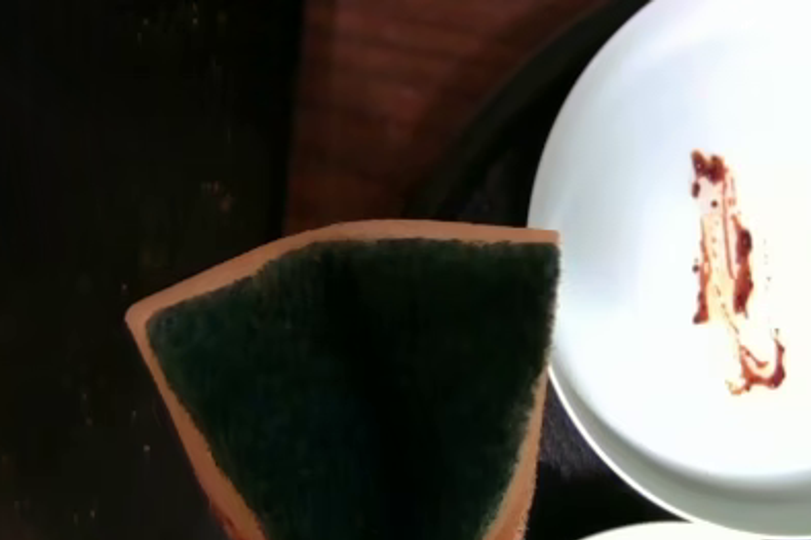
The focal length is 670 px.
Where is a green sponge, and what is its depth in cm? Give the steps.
Location: (354, 362)
Endpoints: (194, 420), (525, 431)
Size in the image = sqrt((525 - 194)**2 + (431 - 420)**2) = 331 px
Physical size ~ 4.2 cm
Distance = focal length * physical size / size in the image = 670 * 4.2 / 331 = 8.5 cm
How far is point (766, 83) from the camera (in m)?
0.219
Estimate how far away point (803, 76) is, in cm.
21.9
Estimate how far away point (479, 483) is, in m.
0.082
